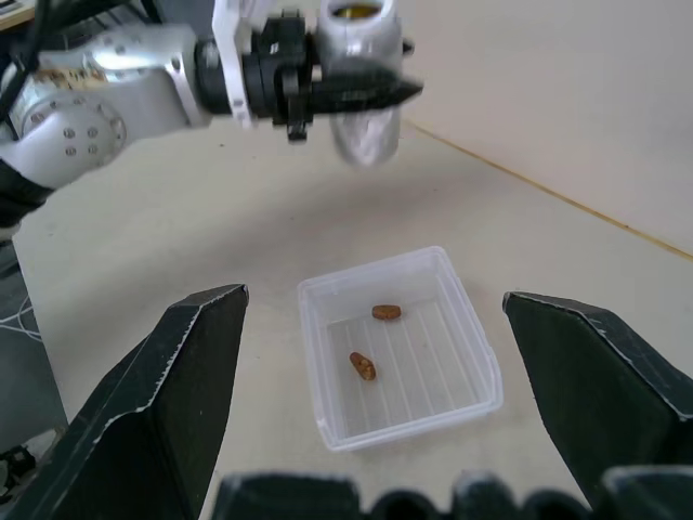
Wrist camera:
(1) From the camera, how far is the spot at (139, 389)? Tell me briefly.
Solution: Approximately 2.4 inches.
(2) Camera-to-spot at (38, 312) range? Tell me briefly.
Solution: It's roughly 14.3 inches from the lens.
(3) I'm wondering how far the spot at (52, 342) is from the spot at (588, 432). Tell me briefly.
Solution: Around 15.1 inches, point to point.
